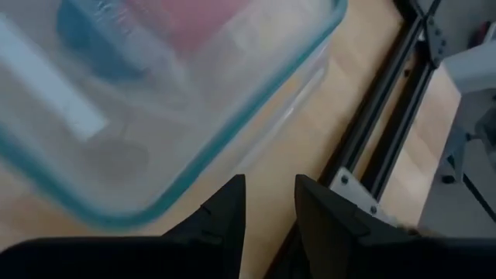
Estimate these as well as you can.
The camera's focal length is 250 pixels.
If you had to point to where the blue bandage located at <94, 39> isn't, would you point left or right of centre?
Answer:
right
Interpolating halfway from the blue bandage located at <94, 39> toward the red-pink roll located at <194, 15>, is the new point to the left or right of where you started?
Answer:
right
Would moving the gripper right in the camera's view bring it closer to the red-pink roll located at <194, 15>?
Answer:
no
